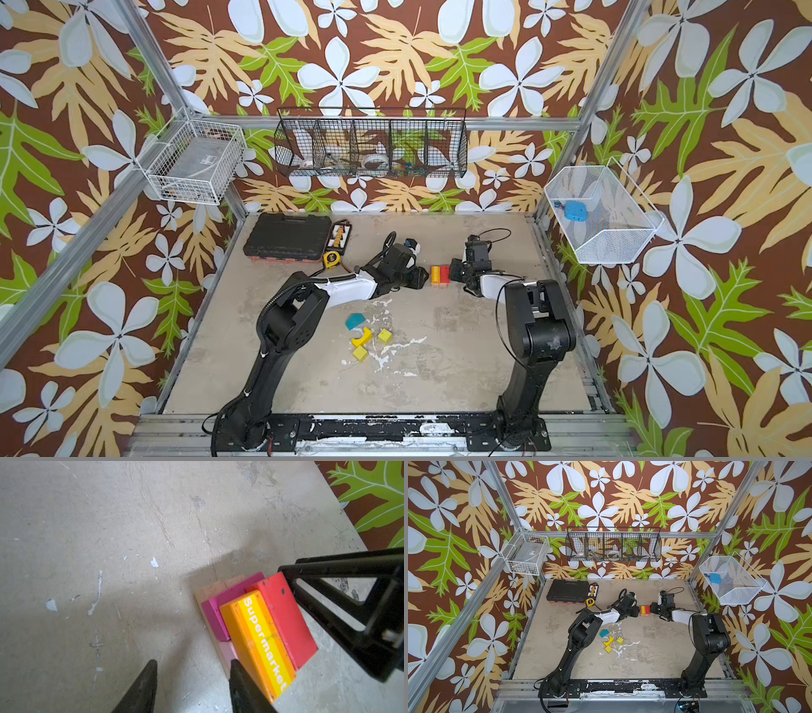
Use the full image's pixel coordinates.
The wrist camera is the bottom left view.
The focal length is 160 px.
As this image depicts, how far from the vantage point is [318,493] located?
30.2cm

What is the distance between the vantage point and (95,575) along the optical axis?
109 mm

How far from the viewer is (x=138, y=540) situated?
0.129 meters

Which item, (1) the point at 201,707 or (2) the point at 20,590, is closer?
(2) the point at 20,590

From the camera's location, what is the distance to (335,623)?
4.27 inches

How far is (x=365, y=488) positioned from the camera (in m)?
0.357

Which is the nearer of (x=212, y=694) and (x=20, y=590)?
(x=20, y=590)

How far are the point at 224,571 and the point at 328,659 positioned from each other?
0.158 m

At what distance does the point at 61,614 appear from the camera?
0.096 meters

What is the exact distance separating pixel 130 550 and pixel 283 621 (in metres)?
0.127

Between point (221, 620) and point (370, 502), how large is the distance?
478 millimetres

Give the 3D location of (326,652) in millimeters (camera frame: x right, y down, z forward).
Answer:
(145, 71, 195)

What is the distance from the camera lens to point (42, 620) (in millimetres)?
91

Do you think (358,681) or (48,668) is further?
(358,681)

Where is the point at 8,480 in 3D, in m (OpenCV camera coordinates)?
(-0.135, -0.070, 0.099)

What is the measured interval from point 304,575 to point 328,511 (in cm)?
27.2

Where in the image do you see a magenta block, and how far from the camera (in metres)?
(215, 611), 0.111 metres

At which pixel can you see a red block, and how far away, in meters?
[286, 618], 0.117 meters

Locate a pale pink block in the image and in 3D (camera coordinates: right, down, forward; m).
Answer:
(228, 650), at (0.018, 0.042, 0.113)

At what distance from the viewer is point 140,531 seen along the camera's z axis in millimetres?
132
